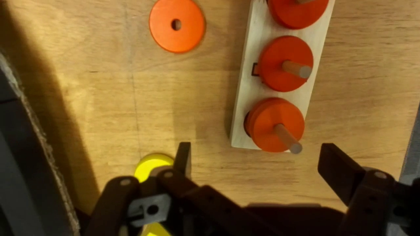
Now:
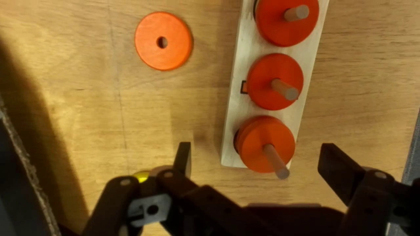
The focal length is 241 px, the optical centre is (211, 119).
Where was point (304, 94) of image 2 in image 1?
[313, 77]
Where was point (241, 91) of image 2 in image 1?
[252, 74]
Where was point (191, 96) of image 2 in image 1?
[202, 79]
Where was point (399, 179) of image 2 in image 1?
[401, 164]
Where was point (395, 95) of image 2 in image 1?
[399, 80]
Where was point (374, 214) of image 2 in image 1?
on the gripper
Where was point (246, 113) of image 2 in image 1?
[257, 95]
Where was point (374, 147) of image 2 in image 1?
[378, 130]
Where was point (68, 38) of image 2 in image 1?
[83, 20]
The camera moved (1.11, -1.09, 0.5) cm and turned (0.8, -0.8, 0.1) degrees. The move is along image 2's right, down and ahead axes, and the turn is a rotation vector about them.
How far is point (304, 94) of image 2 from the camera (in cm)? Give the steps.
Same point in image 1: (313, 77)
Lens distortion: small
Corrected for the turn = (313, 77) rotated by (-0.8, 0.8, -0.1) degrees = (317, 80)
Parallax in y = 80 - 94 = -14 px
Pixels from centre = 80 - 119 = -39 px
Depth = (focal length * move down - pixels from centre * move ahead) / parallax = (241 * (-1.09) - (-39) * 0.5) / (-14) = (-262.69 - (-19.5)) / (-14) = -243.19 / (-14) = 17.4 cm
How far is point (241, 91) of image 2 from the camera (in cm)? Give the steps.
Same point in image 1: (252, 74)
Lens distortion: small
Corrected for the turn = (252, 74) rotated by (-0.8, 0.8, -0.1) degrees = (255, 77)
Parallax in x = 255 - 241 = 14 px
Pixels from centre = 255 - 211 = 44 px
Depth = (focal length * move right - pixels from centre * move ahead) / parallax = (241 * 1.11 - 44 * 0.5) / 14 = (267.51 - 22) / 14 = 245.51 / 14 = 17.5 cm
